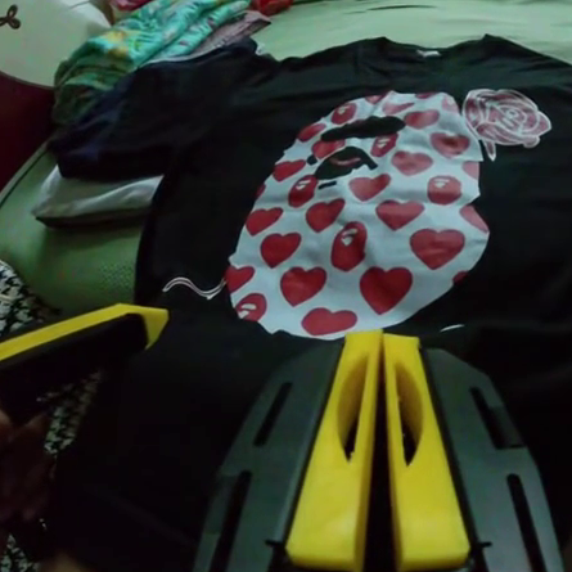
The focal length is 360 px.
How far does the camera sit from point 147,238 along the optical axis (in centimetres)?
43.7

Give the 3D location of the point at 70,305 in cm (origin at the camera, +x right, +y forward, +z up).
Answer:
(-32.2, 50.0, -1.5)

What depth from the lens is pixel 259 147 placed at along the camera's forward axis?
0.452 meters

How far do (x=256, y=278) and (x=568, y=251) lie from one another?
0.259 metres

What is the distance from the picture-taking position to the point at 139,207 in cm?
46.0

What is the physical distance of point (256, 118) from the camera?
48.3 centimetres

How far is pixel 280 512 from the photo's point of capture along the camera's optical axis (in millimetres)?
61

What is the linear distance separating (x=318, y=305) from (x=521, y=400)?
16.6 cm

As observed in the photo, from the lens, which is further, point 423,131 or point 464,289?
point 423,131

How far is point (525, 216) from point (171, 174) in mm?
408

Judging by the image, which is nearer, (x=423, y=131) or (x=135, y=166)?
(x=423, y=131)

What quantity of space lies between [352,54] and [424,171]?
34.8 centimetres

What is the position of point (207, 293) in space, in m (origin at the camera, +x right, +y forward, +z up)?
(-0.076, 0.355, -0.006)

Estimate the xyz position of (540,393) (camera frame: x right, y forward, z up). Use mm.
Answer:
(148, 168, -60)

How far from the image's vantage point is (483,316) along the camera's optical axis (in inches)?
8.26

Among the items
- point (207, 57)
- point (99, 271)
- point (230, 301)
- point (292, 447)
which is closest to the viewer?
point (292, 447)

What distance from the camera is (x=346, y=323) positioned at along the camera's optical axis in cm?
26.3

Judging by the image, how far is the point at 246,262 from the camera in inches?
13.78

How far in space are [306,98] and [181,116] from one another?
6.91 inches

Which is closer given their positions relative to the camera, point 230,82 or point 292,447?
point 292,447

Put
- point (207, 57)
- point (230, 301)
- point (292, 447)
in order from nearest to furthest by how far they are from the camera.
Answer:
1. point (292, 447)
2. point (230, 301)
3. point (207, 57)

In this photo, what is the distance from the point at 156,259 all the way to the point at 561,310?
0.399m

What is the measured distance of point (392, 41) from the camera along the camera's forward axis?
538mm
